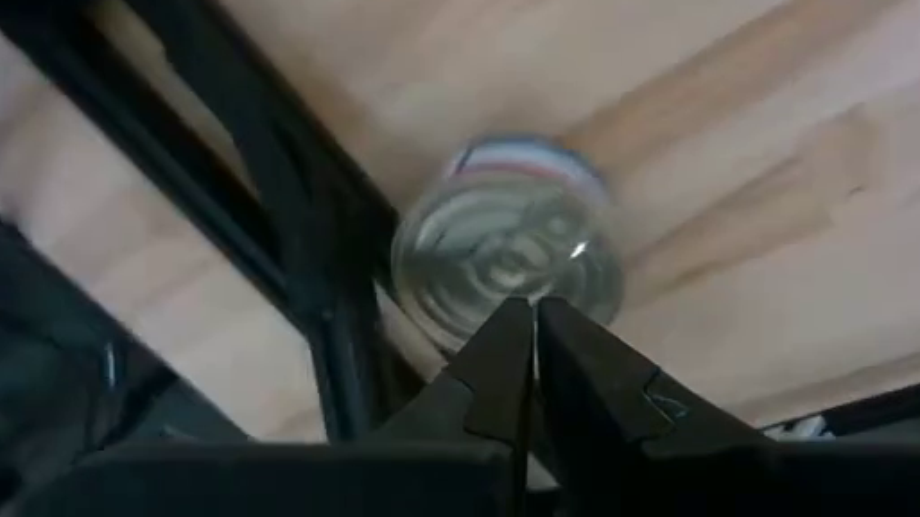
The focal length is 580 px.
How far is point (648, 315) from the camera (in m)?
0.27
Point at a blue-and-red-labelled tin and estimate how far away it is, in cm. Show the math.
Location: (503, 234)
Endpoints: (394, 258), (606, 219)
Size in the image = √((606 − 394)² + (258 − 219)²) = 216 px
True size ≈ 8.0 cm
Depth = focal length × true size / size in the image = 580 × 8.0 / 216 = 21.5 cm
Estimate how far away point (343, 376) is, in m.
0.21
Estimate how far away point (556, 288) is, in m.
0.21
